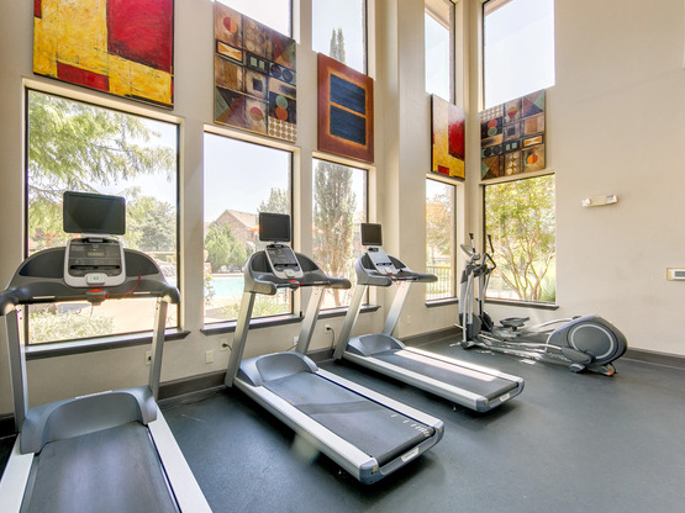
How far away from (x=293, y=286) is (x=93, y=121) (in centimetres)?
240

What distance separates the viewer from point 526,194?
19.2 ft

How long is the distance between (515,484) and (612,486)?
58 centimetres

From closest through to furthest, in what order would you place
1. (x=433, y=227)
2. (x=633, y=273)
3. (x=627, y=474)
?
(x=627, y=474) → (x=633, y=273) → (x=433, y=227)

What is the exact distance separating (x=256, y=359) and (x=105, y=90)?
9.50 feet

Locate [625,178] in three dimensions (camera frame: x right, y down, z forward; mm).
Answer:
(3874, -1083, 4714)

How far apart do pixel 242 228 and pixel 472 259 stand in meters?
3.55

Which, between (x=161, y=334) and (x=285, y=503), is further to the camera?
(x=161, y=334)

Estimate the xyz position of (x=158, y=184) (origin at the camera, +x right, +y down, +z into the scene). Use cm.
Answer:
(-188, -73, 312)

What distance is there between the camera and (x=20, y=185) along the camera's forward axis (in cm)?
234

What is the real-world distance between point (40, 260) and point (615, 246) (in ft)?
21.3

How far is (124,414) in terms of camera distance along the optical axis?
7.58ft

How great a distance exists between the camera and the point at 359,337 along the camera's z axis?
432 centimetres

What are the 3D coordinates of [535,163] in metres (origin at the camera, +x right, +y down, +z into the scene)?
(3.17, -1.55, 5.56)

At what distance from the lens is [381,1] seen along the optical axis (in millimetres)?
5158

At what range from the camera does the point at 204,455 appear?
221 centimetres

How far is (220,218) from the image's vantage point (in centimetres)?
354

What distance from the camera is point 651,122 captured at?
4530 mm

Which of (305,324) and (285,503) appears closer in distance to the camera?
(285,503)

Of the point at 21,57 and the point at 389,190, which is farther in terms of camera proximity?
the point at 389,190

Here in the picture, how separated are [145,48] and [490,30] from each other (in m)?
6.31

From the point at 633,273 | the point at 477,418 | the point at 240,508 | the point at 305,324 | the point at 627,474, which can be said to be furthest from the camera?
the point at 633,273

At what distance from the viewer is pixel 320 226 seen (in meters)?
4.51
